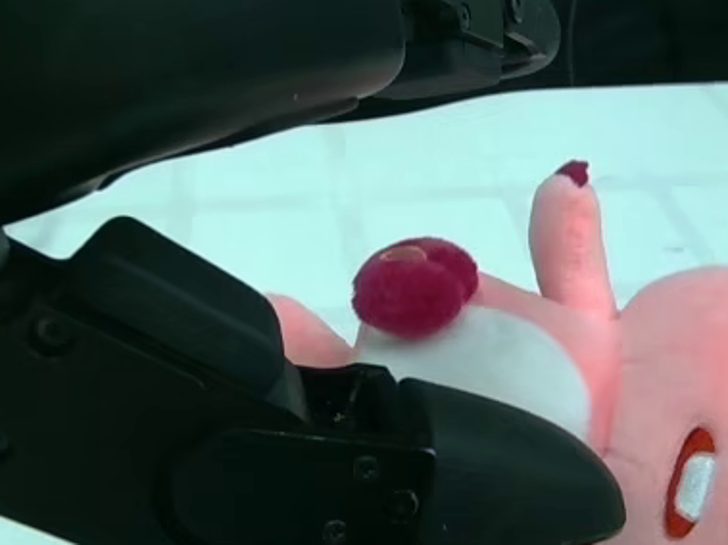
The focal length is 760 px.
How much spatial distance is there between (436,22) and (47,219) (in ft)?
1.093

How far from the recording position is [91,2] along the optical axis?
63 mm

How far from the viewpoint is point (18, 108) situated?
0.063 meters

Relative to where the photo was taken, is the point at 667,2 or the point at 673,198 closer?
the point at 673,198

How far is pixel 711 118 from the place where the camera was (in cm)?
51.2

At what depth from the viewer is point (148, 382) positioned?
0.291ft

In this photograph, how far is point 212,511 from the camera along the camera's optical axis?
95 millimetres

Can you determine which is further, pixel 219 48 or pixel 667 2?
pixel 667 2

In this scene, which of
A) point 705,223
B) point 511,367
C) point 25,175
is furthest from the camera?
point 705,223

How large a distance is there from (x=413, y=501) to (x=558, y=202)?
155 millimetres

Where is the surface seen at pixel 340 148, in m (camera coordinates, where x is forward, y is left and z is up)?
(0.469, 0.014, 0.076)

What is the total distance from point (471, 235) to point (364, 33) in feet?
1.074

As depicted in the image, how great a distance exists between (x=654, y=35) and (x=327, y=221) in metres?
0.553

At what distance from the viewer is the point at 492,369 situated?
0.209 meters

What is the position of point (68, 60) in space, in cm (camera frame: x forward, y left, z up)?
(6.3, 2.4, 1.7)

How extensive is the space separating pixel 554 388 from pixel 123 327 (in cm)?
14.2

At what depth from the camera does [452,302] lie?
0.704 ft

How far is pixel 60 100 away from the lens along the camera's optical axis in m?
0.064

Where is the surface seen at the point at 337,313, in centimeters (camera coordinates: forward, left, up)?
(35.8, 1.2, -1.9)

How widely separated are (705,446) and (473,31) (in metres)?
0.121

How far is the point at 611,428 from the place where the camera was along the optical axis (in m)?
0.201

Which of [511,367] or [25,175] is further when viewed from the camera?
[511,367]

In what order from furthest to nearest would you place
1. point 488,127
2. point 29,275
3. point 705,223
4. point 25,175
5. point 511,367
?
point 488,127 → point 705,223 → point 511,367 → point 29,275 → point 25,175
